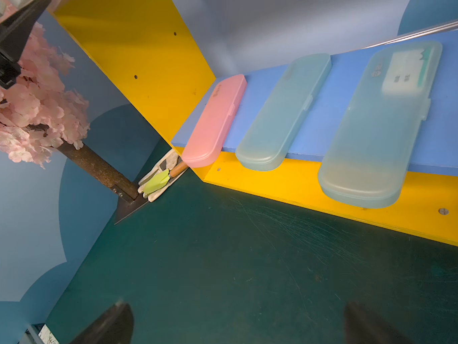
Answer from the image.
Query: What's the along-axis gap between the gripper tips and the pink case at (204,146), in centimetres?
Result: Approx. 31.2 cm.
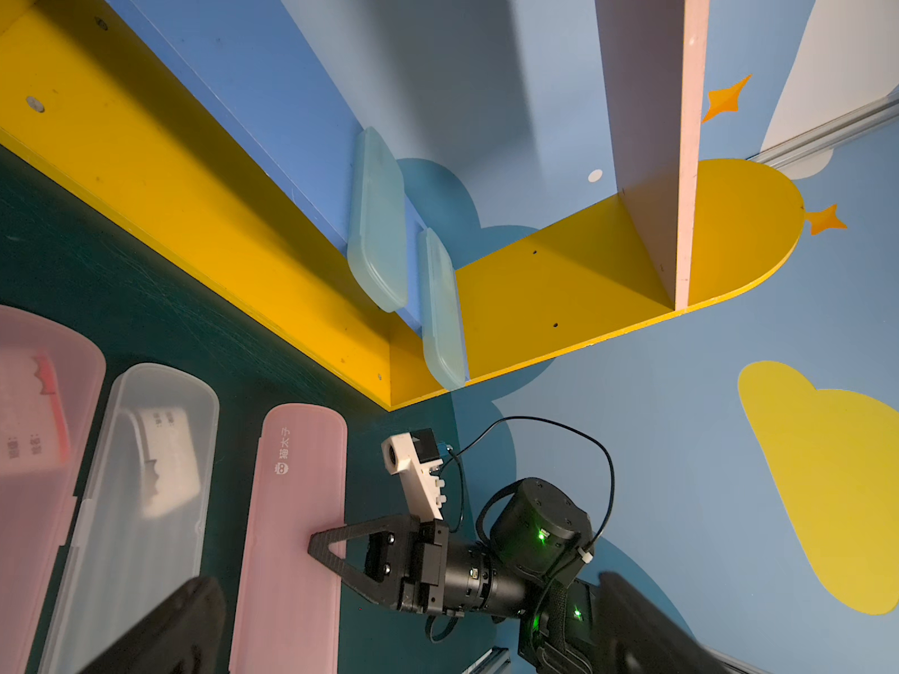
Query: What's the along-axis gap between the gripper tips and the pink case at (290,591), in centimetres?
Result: Approx. 12.2 cm.
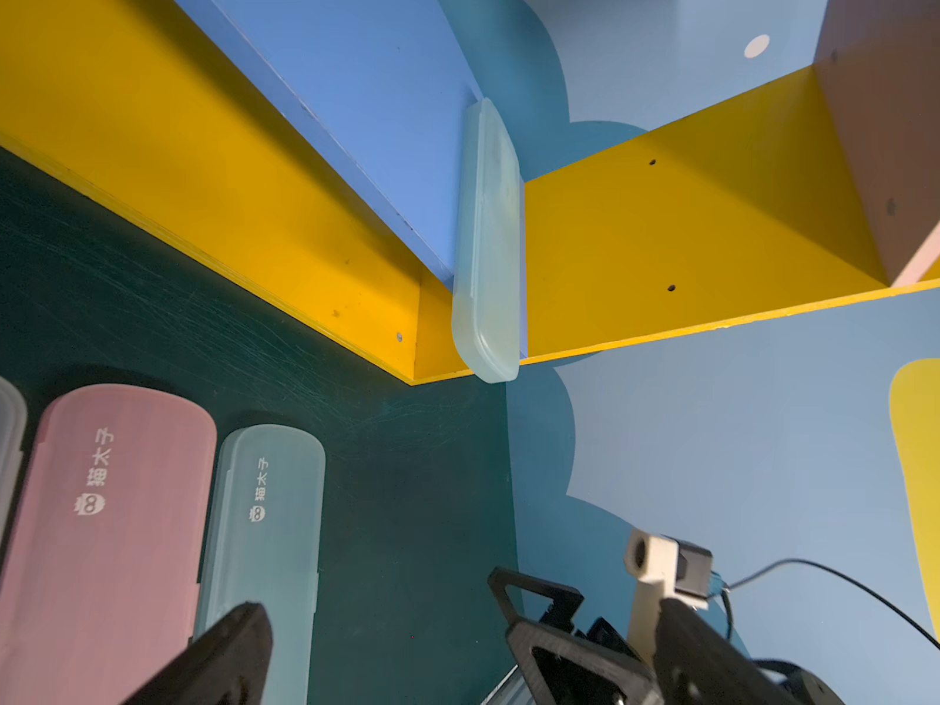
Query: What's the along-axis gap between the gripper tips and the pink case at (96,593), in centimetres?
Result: Approx. 6.1 cm.
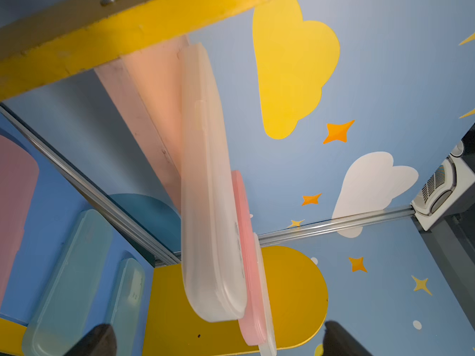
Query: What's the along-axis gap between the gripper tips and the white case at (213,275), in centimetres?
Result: Approx. 2.2 cm.
